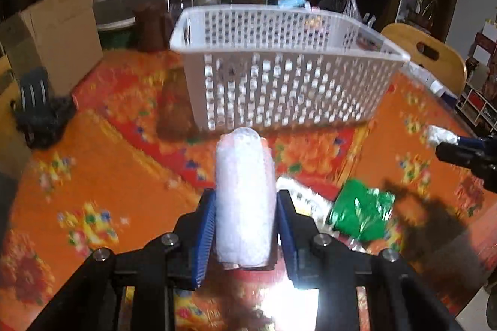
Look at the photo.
[request] Test: the white roll located at <245, 194> width greater than 2 cm?
[reply] Yes
[request] Which is at a greater distance from the camera, the white basket located at <285, 75> or the white roll located at <245, 194>?
[reply] The white basket.
